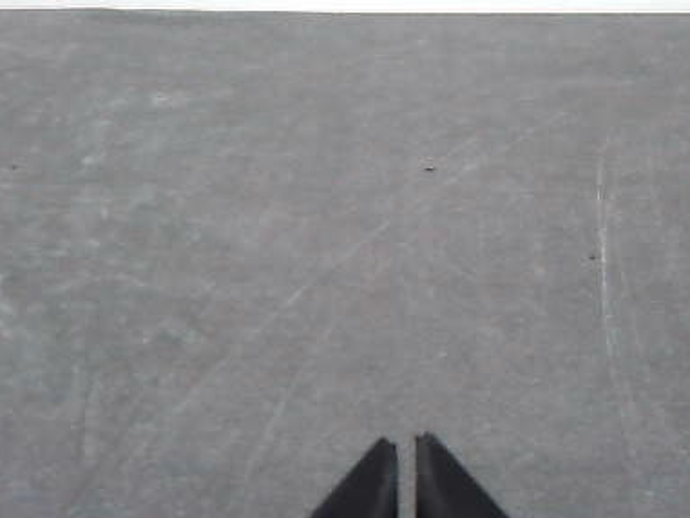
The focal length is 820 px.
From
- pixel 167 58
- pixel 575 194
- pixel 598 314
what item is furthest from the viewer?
pixel 167 58

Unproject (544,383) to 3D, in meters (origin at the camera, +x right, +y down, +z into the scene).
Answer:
(0.075, 0.047, 0.304)

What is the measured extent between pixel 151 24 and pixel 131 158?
0.246m

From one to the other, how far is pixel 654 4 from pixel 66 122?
18.39 inches

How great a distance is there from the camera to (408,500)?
11.0 centimetres

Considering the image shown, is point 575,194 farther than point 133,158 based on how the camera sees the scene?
No

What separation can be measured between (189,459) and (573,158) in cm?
28.7

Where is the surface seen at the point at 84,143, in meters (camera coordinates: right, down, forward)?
(-0.150, -0.066, 0.487)

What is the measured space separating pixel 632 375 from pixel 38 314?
24.0 cm

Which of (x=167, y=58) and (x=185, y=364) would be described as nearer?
(x=185, y=364)

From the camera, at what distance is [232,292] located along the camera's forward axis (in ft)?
1.177

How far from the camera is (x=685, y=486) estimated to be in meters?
0.260

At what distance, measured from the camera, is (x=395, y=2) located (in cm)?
67.8

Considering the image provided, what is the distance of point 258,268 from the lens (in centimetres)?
37.3

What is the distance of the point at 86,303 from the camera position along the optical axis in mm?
353

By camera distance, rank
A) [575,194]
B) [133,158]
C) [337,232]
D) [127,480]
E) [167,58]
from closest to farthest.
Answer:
[127,480]
[337,232]
[575,194]
[133,158]
[167,58]

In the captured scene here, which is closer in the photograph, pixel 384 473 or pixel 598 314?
pixel 384 473

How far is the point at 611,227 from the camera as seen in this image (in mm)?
396

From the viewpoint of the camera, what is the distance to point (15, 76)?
0.578 metres

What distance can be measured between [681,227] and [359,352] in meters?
0.184

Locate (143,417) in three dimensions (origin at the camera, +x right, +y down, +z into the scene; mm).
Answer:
(-71, 56, 295)

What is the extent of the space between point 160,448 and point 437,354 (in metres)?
0.108

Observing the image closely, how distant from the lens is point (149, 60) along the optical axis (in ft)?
1.983
